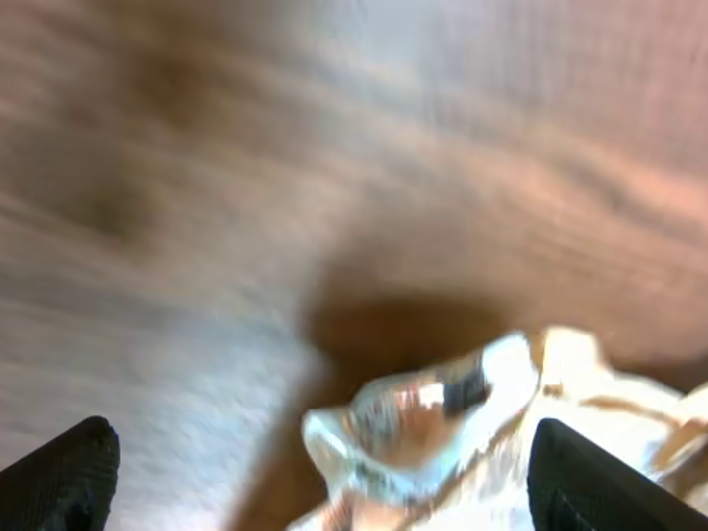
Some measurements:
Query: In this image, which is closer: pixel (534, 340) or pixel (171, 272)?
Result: pixel (171, 272)
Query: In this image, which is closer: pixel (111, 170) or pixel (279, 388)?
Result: pixel (111, 170)
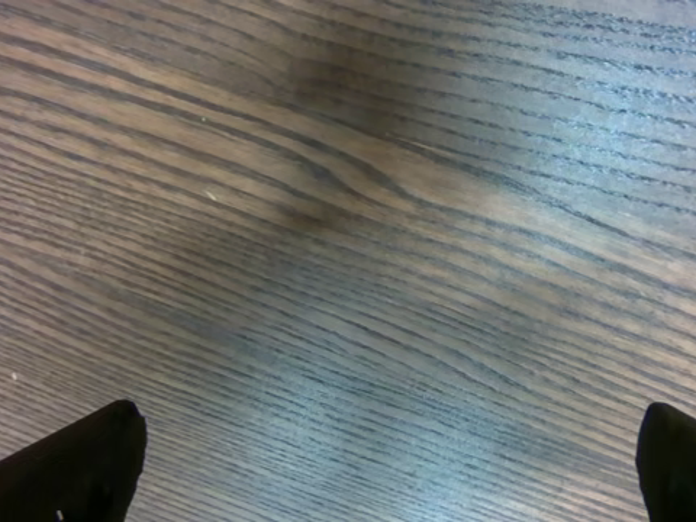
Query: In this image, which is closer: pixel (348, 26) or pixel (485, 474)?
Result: pixel (348, 26)
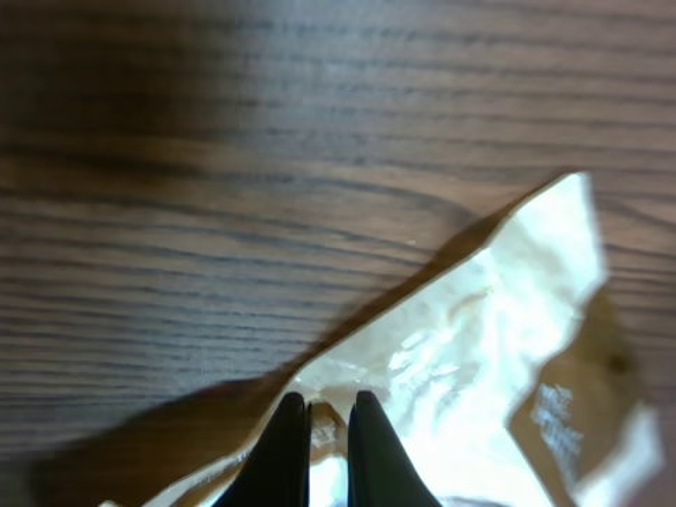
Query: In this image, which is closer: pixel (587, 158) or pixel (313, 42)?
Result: pixel (313, 42)
